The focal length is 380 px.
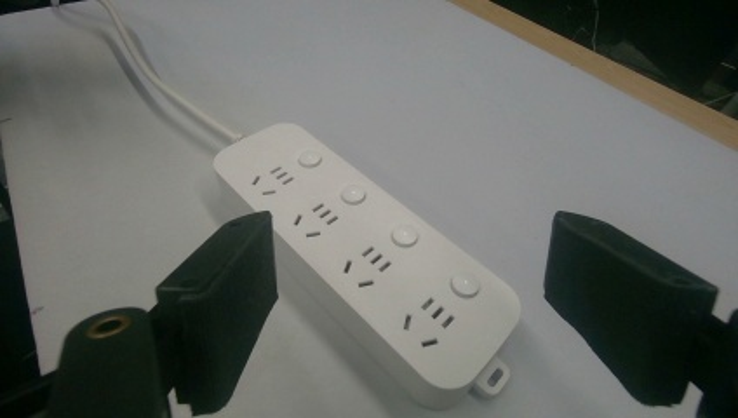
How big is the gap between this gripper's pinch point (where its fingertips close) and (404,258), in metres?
0.092

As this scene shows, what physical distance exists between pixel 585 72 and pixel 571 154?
150mm

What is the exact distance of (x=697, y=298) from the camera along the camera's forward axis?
0.064 meters

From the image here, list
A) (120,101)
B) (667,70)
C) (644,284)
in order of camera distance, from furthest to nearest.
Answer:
(667,70) > (120,101) > (644,284)

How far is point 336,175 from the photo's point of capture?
24.0 cm

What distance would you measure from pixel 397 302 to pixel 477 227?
3.96 inches

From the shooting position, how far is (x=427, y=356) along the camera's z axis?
168 millimetres

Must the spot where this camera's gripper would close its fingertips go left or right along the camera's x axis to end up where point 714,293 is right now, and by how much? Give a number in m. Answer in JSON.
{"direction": "right", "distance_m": 0.049}

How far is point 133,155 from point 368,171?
17.8 cm

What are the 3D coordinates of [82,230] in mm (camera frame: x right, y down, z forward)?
(-181, 14, 238)

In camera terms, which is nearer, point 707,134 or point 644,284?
point 644,284

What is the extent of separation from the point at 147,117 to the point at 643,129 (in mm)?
439

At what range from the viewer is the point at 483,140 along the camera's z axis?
12.61 inches

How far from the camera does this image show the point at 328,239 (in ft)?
0.681

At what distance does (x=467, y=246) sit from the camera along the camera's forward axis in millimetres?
248

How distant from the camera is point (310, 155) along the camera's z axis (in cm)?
24.7

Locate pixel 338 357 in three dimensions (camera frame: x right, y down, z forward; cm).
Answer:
(-1.6, 7.8, 19.7)

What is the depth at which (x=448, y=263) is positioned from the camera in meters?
0.201

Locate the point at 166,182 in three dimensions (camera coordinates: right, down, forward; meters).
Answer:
(-0.145, -0.019, 0.270)

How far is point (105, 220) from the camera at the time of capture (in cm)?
24.4

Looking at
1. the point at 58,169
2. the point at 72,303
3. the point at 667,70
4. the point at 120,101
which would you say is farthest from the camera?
the point at 667,70

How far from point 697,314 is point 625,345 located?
15mm

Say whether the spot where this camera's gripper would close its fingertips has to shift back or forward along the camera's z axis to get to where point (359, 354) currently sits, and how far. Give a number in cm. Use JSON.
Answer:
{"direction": "forward", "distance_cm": 8.6}

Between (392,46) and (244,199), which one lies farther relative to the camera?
(392,46)

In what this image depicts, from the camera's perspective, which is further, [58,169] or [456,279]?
[58,169]

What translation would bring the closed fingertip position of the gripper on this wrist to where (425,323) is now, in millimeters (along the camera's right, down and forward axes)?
(18, 47, 66)

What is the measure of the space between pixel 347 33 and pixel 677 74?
1.816m
